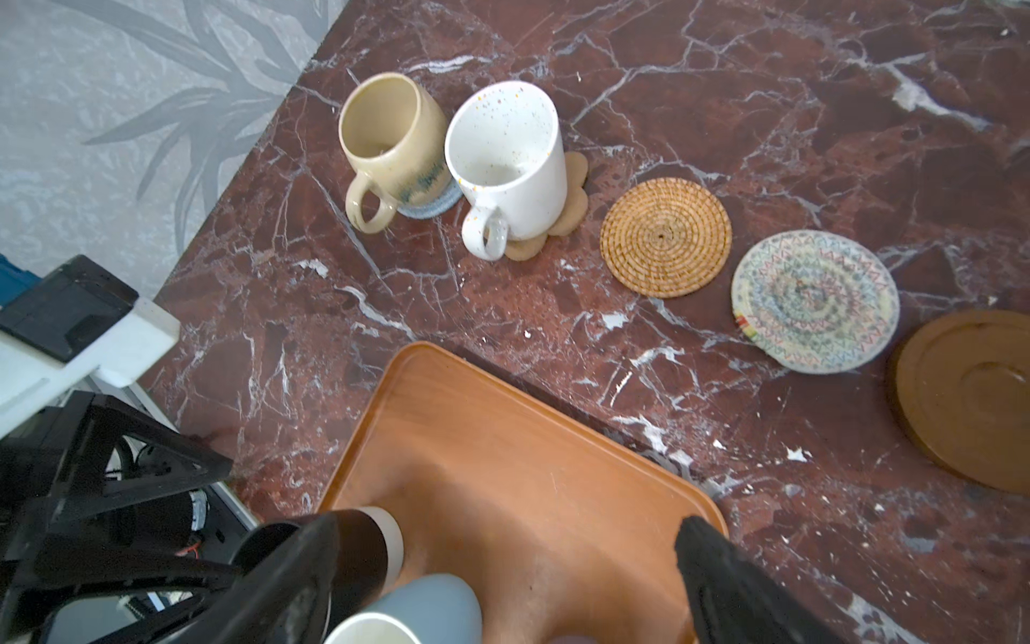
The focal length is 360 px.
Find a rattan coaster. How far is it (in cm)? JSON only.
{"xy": [667, 233], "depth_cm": 32.1}
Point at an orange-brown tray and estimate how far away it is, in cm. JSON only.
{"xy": [527, 506], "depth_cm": 29.9}
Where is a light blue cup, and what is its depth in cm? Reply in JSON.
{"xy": [431, 611], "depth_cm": 22.9}
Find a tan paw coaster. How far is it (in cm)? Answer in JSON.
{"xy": [523, 249], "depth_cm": 35.3}
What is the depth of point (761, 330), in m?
0.282
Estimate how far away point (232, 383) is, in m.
0.422
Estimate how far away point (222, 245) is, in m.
0.483
